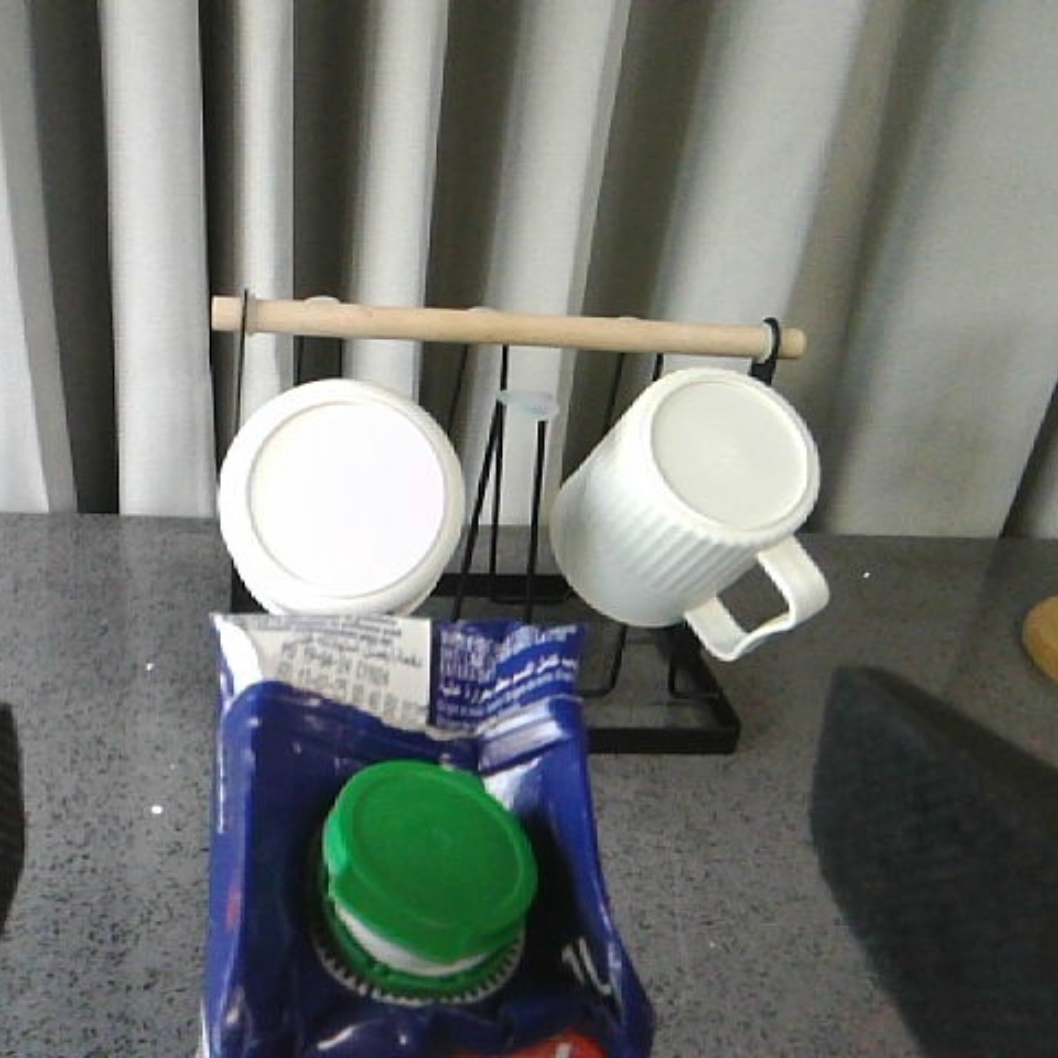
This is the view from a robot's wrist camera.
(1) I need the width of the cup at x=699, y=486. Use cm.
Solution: Edge to edge, the cup at x=699, y=486 spans 9.8 cm.
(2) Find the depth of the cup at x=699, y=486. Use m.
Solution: The camera sees the cup at x=699, y=486 at a depth of 0.393 m.
